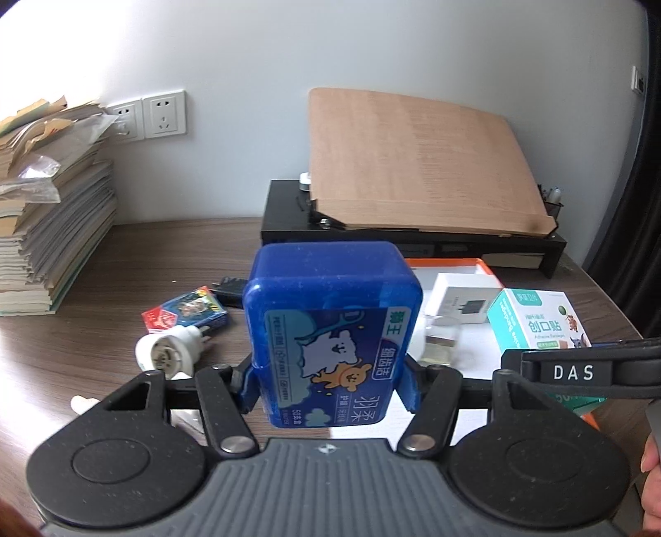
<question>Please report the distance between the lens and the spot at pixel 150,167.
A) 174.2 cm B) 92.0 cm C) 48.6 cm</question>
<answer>C) 48.6 cm</answer>
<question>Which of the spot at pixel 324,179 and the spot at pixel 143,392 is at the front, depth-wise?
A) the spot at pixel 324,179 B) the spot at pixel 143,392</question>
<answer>B) the spot at pixel 143,392</answer>
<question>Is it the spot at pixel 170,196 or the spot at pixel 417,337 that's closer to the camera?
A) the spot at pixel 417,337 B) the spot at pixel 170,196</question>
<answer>A) the spot at pixel 417,337</answer>
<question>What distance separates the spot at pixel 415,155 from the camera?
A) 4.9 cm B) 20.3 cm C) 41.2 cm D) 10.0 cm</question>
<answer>C) 41.2 cm</answer>
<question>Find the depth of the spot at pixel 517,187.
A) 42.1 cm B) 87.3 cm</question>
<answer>A) 42.1 cm</answer>
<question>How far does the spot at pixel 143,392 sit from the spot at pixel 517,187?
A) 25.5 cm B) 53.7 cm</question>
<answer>B) 53.7 cm</answer>
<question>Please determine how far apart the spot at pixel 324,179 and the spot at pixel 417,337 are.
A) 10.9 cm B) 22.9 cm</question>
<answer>B) 22.9 cm</answer>
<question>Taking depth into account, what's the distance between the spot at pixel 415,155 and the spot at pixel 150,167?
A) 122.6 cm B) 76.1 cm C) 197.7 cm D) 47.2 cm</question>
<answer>D) 47.2 cm</answer>
